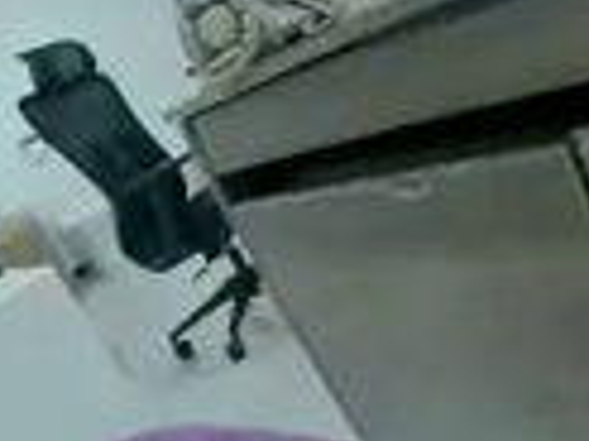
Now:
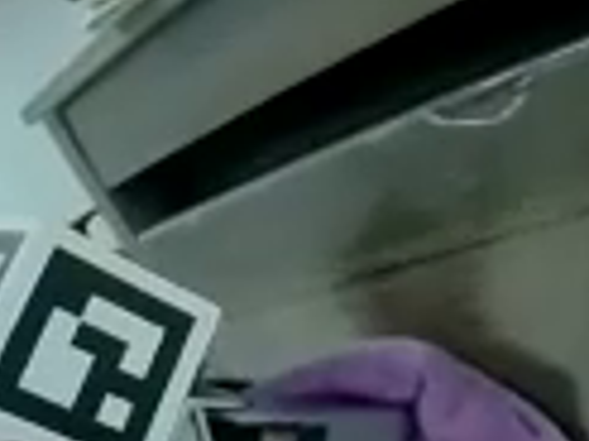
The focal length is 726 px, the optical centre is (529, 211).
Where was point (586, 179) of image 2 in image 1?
[467, 239]
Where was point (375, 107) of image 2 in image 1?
[365, 167]
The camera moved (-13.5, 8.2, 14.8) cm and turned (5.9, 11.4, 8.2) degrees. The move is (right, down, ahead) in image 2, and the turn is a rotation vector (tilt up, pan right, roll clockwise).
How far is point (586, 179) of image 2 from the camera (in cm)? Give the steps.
Match in image 1: (467, 239)
Lens distortion: small
Corrected for the turn = (467, 239) rotated by (-5.9, -11.4, -8.2) degrees = (326, 337)
Parallax in x = 326 - 586 = -260 px
Pixels from centre = 326 - 529 = -203 px
Depth = (focal length × move right - pixels from centre × move ahead) / parallax = (726 × (-13.5) - (-203) × 14.8) / (-260) = (-9801 - (-3004.4)) / (-260) = -6796.6 / (-260) = 26.1 cm
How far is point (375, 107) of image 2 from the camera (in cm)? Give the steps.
Match in image 1: (365, 167)
Lens distortion: small
Corrected for the turn = (365, 167) rotated by (-5.9, -11.4, -8.2) degrees = (204, 278)
Parallax in x = 204 - 375 = -171 px
Pixels from centre = 204 - 529 = -325 px
Depth = (focal length × move right - pixels from centre × move ahead) / parallax = (726 × (-13.5) - (-325) × 14.8) / (-171) = (-9801 - (-4810)) / (-171) = -4991 / (-171) = 29.2 cm
